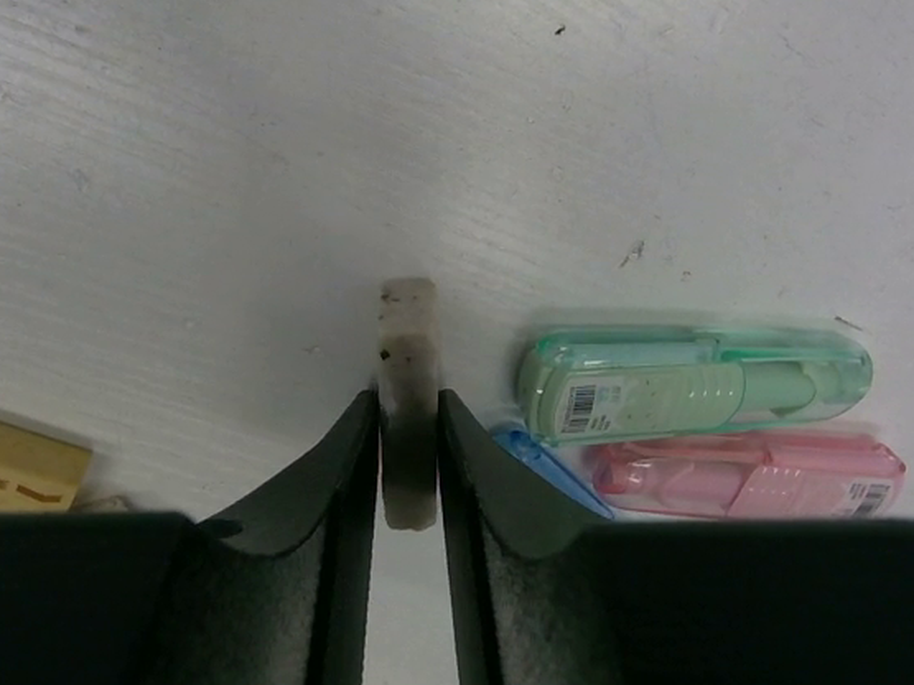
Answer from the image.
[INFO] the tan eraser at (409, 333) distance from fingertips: 3.4 centimeters
